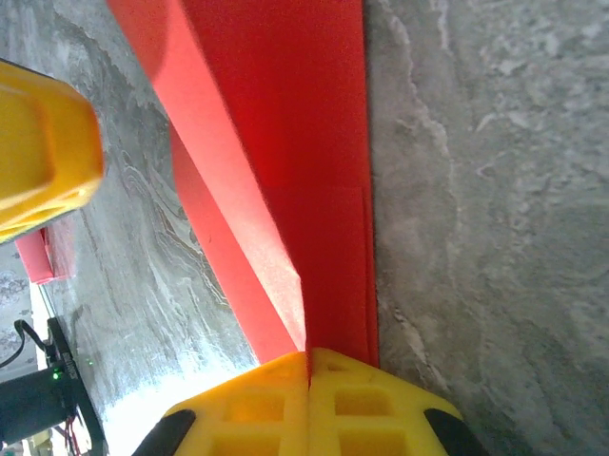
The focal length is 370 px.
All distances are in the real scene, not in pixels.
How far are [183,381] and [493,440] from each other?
144 mm

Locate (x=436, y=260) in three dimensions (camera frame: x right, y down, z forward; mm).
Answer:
(25, 6, 70)

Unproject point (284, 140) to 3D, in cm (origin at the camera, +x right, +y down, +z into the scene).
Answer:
(-0.5, -2.1, 8.8)

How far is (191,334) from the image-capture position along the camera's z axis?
158 millimetres

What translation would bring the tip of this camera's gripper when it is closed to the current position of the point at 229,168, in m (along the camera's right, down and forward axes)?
(-0.023, -0.053, 0.014)

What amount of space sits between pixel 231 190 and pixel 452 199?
2.59 inches

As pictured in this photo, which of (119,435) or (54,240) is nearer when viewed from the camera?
(119,435)

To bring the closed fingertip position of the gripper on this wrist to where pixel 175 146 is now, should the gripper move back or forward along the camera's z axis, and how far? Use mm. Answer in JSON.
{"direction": "forward", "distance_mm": 50}

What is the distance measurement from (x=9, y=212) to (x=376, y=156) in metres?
0.072

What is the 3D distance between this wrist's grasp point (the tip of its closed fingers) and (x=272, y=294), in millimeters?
23

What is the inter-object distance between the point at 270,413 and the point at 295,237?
0.125 ft

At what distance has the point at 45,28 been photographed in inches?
11.50

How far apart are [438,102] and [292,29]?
0.037 m

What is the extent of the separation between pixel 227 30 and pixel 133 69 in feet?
0.315

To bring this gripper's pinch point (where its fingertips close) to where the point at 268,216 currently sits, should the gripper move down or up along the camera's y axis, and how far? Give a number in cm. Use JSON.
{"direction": "up", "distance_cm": 3.9}

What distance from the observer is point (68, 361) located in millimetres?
403

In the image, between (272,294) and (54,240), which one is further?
(54,240)

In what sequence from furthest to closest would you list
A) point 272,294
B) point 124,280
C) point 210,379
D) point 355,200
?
1. point 124,280
2. point 210,379
3. point 272,294
4. point 355,200

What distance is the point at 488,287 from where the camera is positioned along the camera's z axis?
63 millimetres

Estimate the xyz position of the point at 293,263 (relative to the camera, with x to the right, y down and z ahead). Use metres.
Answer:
(-0.003, 0.009, 0.090)

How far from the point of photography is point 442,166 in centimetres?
6.7

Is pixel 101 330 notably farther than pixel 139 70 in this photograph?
Yes

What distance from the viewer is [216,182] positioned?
118 millimetres

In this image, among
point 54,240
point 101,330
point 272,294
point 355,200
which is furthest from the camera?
point 54,240

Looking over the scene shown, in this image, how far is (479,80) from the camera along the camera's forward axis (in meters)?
0.060

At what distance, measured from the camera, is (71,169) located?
2.62 inches

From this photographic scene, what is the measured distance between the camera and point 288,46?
0.083 metres
